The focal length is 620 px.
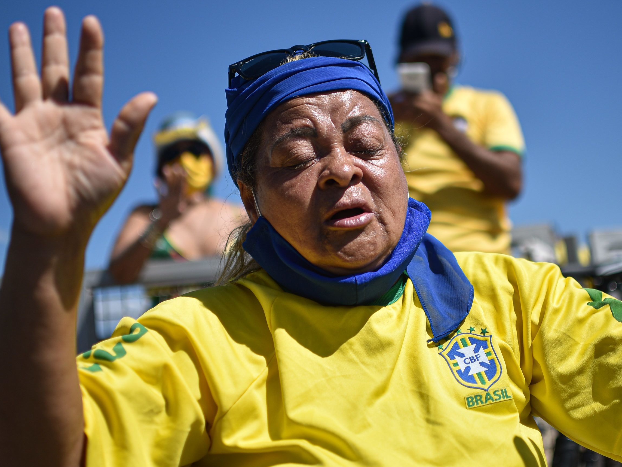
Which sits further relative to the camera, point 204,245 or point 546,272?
point 204,245

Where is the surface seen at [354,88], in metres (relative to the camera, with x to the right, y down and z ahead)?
(0.12, -0.41, 1.73)

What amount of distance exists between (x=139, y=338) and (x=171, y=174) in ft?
9.69

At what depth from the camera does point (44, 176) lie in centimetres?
106

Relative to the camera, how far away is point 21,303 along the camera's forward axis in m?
1.06

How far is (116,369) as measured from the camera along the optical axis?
4.16ft

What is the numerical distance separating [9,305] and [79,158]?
27 cm

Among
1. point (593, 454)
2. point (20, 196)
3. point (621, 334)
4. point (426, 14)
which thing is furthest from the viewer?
point (426, 14)

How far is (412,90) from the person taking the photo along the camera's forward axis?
338 centimetres

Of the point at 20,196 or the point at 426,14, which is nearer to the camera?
the point at 20,196

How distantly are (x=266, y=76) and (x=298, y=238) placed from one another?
0.49 metres

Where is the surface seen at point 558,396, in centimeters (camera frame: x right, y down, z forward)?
(62, 41, 151)

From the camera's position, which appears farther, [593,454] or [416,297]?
[593,454]

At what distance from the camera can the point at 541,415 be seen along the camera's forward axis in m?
1.63

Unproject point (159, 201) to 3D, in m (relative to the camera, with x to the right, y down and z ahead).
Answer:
(-1.04, -0.23, 4.34)

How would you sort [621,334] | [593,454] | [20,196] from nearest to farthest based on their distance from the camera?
[20,196] < [621,334] < [593,454]

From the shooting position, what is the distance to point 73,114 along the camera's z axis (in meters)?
1.12

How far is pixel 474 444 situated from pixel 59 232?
3.16 ft

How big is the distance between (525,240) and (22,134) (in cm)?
405

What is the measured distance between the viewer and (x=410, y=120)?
3357 millimetres

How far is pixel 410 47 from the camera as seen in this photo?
390 centimetres

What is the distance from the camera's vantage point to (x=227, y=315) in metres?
1.52

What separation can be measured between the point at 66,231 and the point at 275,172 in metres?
0.69
